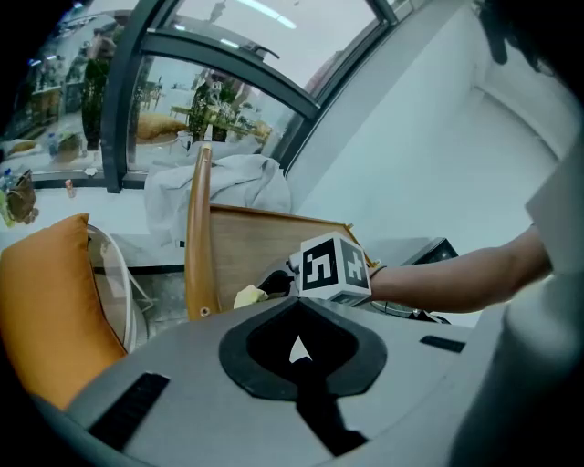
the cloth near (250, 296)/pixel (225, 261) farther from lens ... Pixel (225, 261).
